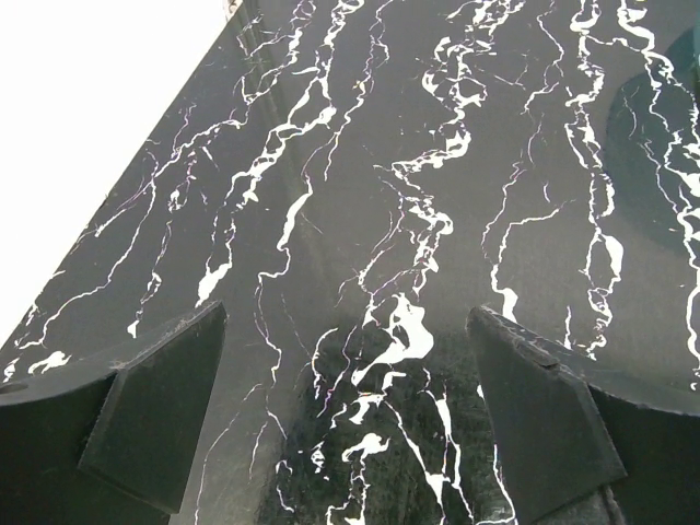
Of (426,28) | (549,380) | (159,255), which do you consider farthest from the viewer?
(426,28)

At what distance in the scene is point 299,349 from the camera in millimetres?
235

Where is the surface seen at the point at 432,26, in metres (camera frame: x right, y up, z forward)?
(0.074, 0.220, 0.388)

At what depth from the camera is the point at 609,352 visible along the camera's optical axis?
0.711 feet

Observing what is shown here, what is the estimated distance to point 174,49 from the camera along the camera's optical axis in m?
0.403

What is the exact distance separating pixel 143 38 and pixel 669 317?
0.445 meters

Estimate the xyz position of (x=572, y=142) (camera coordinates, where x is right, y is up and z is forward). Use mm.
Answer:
(155, 87, 296)

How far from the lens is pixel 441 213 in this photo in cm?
27.5

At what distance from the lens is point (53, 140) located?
30.7 cm

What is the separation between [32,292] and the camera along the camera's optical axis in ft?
0.902

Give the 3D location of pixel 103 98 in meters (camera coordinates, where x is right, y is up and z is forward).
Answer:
(-0.202, 0.136, 0.343)

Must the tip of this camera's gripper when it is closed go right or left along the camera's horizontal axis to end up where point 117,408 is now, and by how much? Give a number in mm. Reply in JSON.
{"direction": "left", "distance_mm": 44}

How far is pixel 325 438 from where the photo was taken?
20.9 centimetres

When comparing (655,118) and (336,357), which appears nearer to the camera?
(336,357)

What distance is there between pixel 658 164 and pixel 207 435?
1.056 ft

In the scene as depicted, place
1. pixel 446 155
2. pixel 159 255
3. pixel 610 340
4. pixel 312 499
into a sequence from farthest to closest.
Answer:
pixel 446 155 → pixel 159 255 → pixel 610 340 → pixel 312 499

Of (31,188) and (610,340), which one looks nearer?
(610,340)

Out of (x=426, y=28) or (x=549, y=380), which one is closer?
(x=549, y=380)

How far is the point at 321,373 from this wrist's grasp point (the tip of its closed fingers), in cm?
8.7

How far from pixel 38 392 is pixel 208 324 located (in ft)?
0.197

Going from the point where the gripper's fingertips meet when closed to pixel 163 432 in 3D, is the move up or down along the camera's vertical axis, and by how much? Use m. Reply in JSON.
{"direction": "down", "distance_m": 0.021}

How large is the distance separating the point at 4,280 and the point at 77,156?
0.106m

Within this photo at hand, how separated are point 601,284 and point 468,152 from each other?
12.5cm

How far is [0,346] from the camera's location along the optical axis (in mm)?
256

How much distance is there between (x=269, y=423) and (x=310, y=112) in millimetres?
240

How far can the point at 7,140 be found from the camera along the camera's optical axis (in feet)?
0.915

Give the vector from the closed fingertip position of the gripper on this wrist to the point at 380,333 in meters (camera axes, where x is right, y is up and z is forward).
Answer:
(0.018, -0.017, 0.086)
